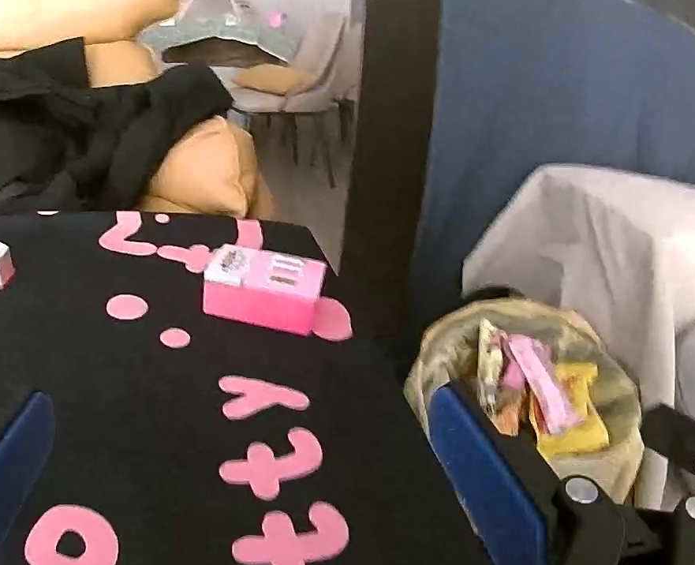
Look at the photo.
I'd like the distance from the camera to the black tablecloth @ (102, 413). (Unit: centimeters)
32 centimeters
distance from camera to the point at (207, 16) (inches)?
100 inches
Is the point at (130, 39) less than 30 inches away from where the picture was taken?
no
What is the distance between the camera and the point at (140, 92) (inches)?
26 inches
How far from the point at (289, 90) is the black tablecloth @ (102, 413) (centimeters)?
211 centimeters
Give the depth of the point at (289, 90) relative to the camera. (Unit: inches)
85 inches
